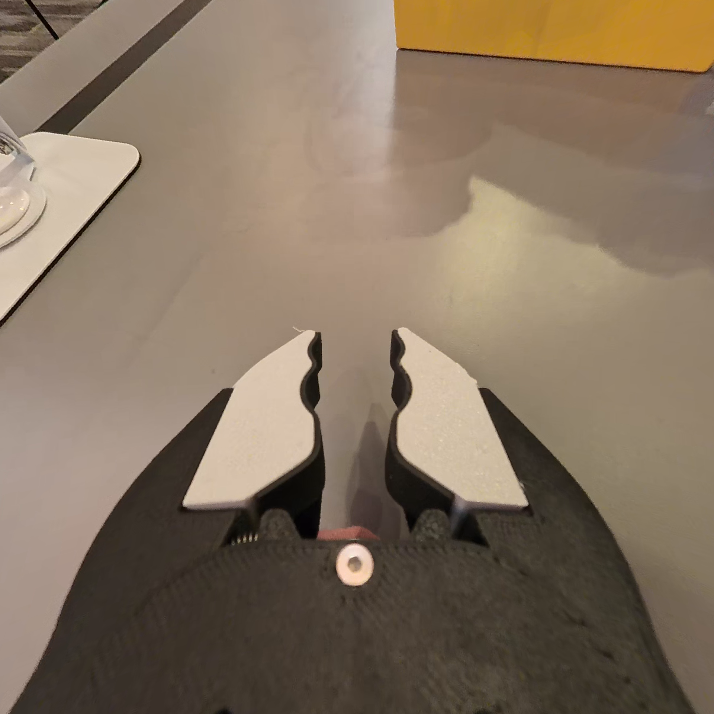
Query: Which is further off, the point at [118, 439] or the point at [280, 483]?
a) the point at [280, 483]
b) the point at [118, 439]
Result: b
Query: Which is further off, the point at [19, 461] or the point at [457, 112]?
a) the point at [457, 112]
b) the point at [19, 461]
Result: a
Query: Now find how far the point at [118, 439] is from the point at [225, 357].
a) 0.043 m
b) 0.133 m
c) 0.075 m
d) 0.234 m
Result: c
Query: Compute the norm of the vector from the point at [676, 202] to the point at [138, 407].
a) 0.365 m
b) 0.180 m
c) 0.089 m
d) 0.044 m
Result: a
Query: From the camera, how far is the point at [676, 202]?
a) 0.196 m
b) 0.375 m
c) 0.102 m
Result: a
